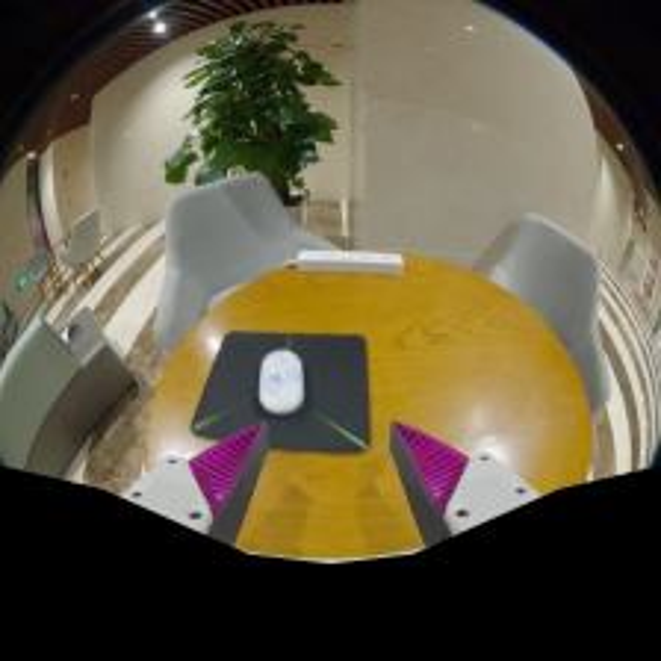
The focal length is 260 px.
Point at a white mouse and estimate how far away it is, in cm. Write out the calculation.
Location: (281, 390)
Edges: (261, 382), (302, 382)
Apparent span = 302 - 261 = 41 px
True span ≈ 5.6 cm
Distance = focal length × true span / apparent span = 260 × 5.6 / 41 = 35.5 cm
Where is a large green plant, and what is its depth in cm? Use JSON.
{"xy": [231, 122], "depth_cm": 94.2}
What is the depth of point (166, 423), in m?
0.307
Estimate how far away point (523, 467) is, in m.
0.244
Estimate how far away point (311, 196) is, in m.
3.313
